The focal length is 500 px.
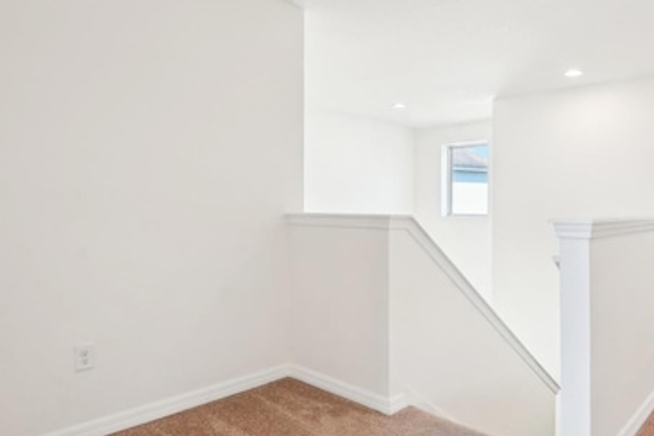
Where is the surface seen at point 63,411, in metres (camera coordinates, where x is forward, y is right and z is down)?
(2.39, -1.10, 0.83)

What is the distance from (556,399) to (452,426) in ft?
6.47

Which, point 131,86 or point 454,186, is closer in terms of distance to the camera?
point 131,86

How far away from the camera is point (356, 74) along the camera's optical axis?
4642mm

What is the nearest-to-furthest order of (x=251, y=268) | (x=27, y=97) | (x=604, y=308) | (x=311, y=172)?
1. (x=604, y=308)
2. (x=27, y=97)
3. (x=251, y=268)
4. (x=311, y=172)

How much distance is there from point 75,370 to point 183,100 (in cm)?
134

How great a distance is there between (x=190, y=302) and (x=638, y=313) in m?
2.24

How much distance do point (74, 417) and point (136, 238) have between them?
2.65ft

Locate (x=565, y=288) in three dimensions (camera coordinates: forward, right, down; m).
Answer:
(1.76, 0.90, 0.27)

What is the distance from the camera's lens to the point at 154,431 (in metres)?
2.47

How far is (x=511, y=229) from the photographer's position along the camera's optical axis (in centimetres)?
523

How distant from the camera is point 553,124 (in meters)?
4.85

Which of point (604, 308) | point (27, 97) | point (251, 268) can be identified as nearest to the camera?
point (604, 308)

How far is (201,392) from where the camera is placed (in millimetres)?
2751

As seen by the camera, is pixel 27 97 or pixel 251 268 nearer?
pixel 27 97

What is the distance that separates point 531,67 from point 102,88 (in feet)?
10.7

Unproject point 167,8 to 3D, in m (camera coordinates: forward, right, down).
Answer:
(2.65, -0.77, -1.05)

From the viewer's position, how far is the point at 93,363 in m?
2.46

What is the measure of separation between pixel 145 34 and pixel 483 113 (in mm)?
4535

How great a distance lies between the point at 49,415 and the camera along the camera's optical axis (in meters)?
2.36

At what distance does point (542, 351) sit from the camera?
193 inches

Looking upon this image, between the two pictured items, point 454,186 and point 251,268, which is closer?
point 251,268

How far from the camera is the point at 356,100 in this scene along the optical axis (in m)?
5.76
